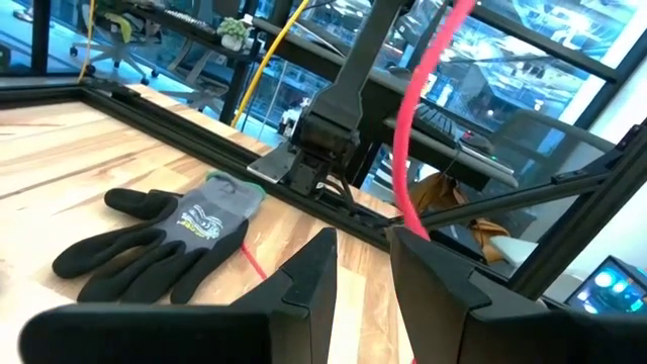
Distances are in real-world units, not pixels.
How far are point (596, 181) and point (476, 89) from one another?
302.0cm

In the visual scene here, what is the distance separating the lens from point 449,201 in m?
1.20

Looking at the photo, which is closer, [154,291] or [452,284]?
[452,284]

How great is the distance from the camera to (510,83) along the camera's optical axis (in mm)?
3013

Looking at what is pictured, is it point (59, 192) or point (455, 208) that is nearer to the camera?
point (59, 192)

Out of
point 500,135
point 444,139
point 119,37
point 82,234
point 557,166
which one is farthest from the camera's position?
point 119,37

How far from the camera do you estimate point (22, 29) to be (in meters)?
2.77

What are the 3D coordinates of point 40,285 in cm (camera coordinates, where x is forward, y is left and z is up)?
(23.5, 20.7, -7.3)

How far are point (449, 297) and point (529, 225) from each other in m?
1.08

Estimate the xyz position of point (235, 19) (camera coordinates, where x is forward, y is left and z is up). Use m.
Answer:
(1.647, 0.463, 0.838)

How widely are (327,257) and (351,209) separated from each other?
0.42m

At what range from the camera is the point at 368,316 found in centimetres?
35.0

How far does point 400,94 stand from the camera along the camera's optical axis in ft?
2.57

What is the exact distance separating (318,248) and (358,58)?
42.3cm

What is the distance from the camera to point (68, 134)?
409 millimetres

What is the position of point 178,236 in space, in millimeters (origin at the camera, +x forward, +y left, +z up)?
(310, 141, -48)

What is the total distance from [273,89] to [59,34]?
2.06m

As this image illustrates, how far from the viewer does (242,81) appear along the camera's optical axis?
1.98 meters

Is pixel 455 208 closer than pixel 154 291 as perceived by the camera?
No

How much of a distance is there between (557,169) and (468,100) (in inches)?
89.50

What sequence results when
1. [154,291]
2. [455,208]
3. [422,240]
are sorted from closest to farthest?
[422,240] < [154,291] < [455,208]

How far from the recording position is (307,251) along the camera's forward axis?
0.09 meters

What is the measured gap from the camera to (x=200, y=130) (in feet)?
1.75
